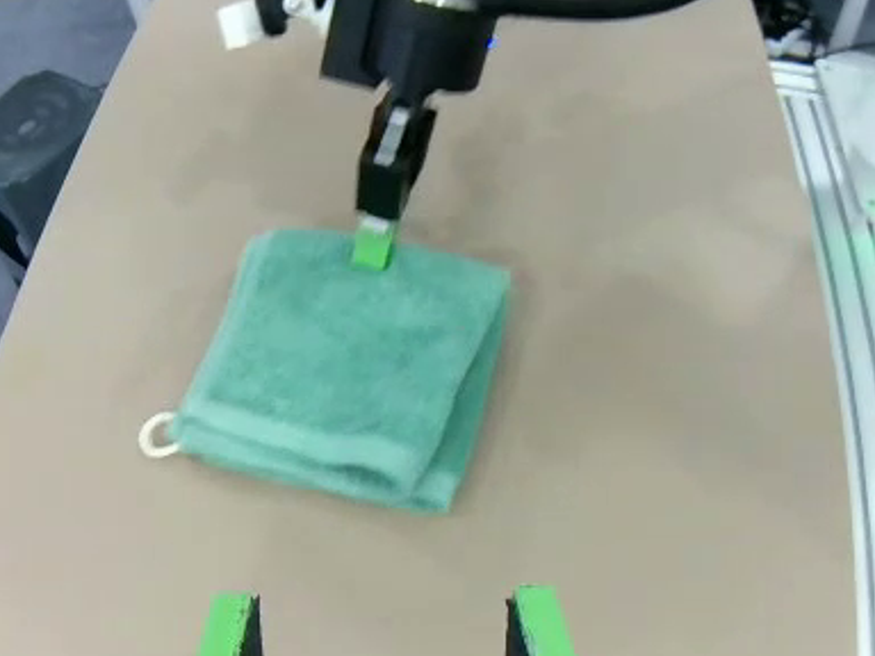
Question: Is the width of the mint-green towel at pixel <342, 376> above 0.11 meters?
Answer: Yes

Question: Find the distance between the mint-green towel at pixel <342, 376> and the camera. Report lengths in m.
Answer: Roughly 0.499 meters

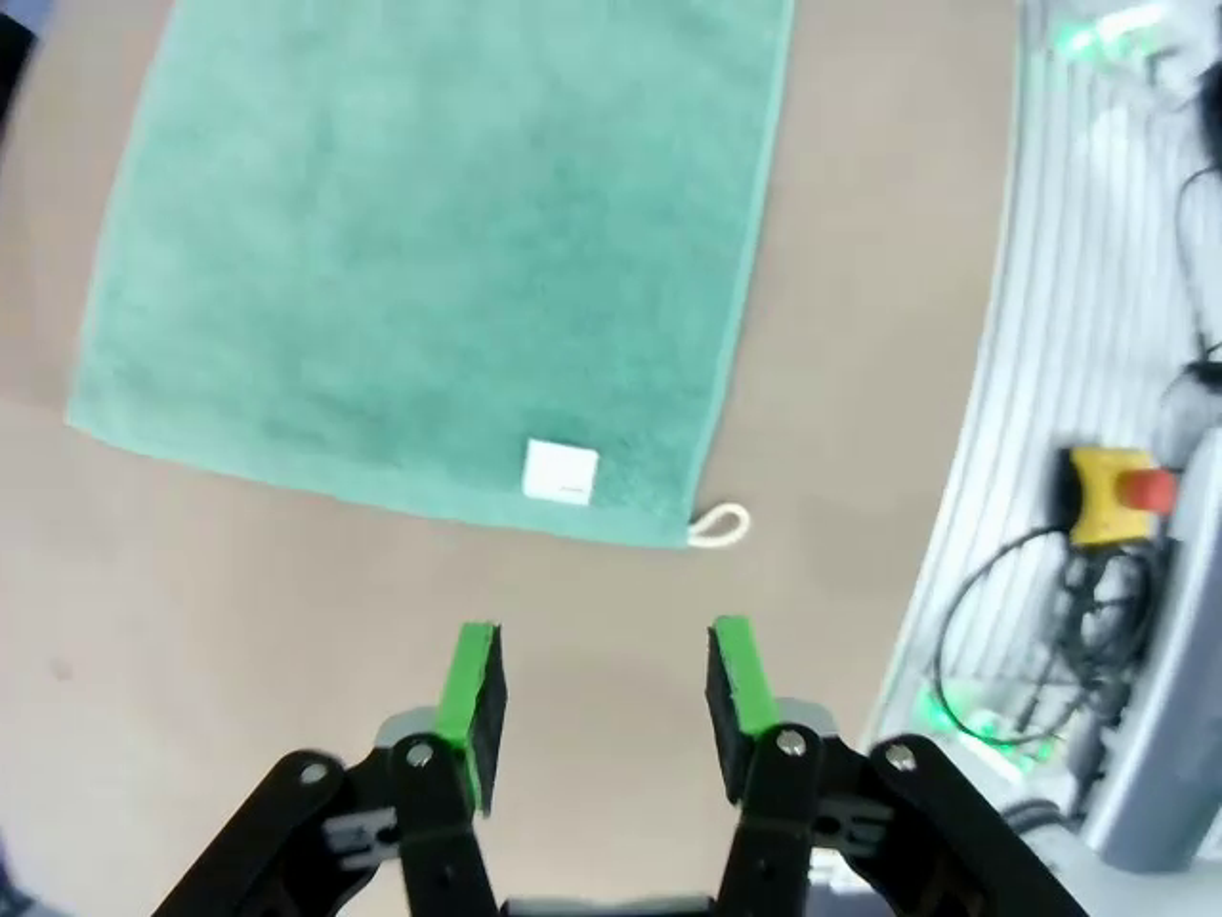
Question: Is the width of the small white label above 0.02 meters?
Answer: Yes

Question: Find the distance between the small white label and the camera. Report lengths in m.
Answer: Roughly 0.332 meters

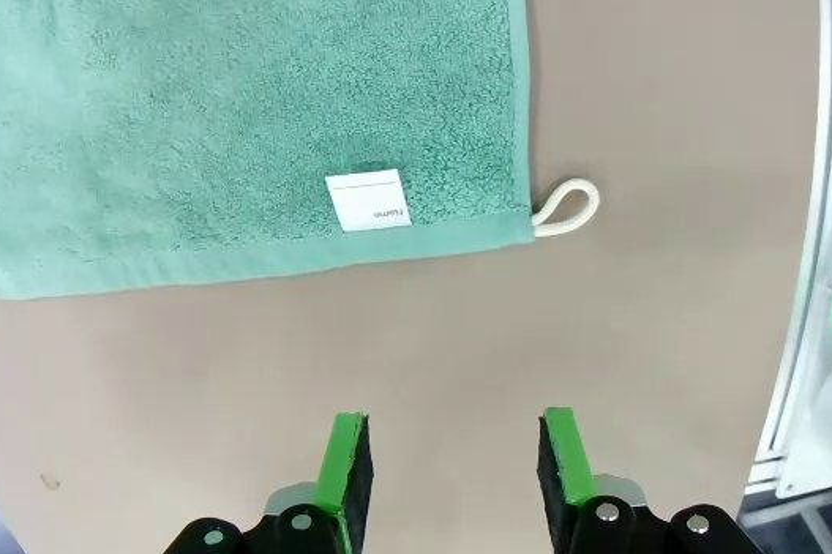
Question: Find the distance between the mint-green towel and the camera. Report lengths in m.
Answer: Roughly 0.219 meters

